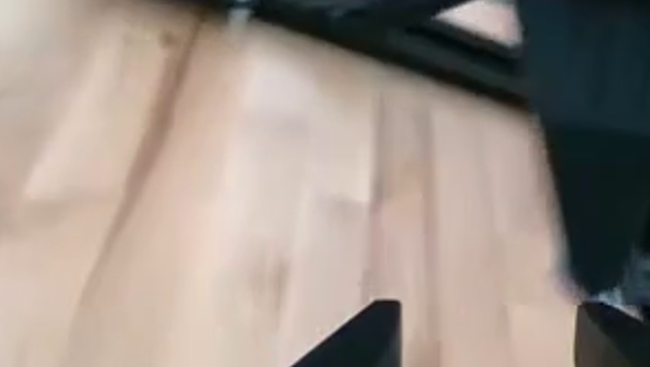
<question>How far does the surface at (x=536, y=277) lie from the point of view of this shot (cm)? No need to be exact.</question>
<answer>46 cm from the camera.</answer>
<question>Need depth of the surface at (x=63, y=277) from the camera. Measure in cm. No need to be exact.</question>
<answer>Approximately 36 cm.</answer>
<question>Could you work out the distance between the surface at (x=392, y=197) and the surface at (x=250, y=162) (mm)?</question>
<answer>The distance is about 94 mm.</answer>
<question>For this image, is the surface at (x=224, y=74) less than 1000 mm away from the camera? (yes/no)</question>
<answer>yes</answer>
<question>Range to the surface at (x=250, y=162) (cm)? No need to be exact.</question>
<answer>Looks like 45 cm.</answer>
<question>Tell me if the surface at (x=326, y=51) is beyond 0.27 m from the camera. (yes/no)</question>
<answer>yes</answer>
